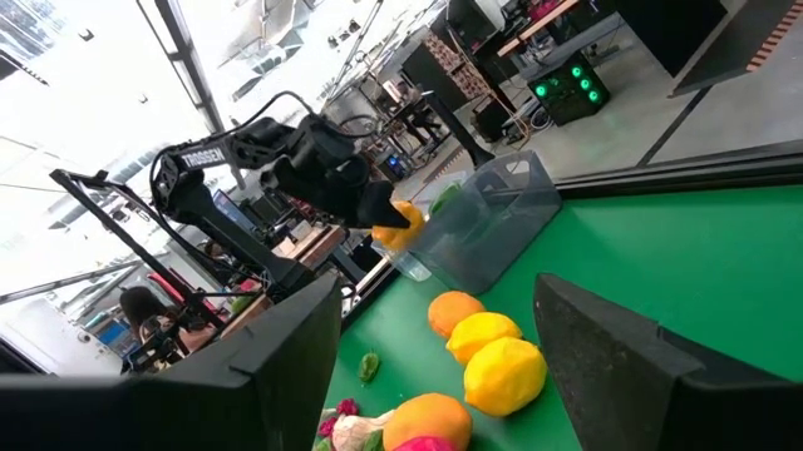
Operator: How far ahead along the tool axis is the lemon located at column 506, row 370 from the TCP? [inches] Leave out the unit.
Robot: 6.2
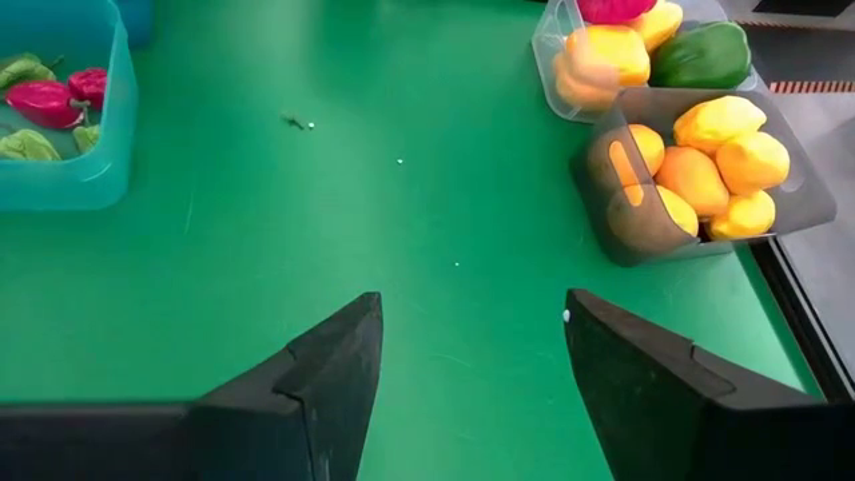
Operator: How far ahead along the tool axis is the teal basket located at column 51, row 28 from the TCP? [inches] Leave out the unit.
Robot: 8.5
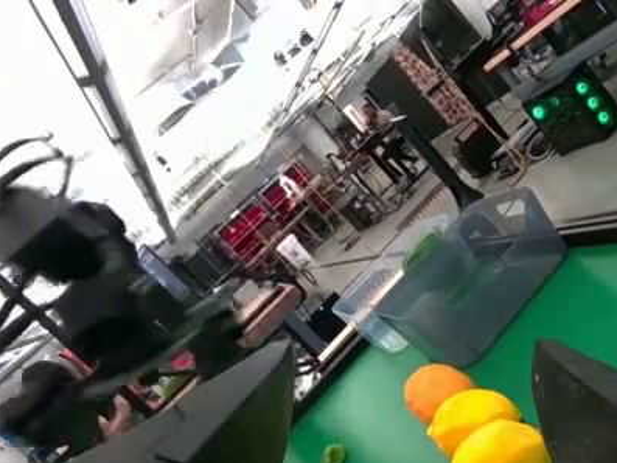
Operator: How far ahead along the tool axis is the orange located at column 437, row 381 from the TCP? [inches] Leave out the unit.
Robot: 11.4
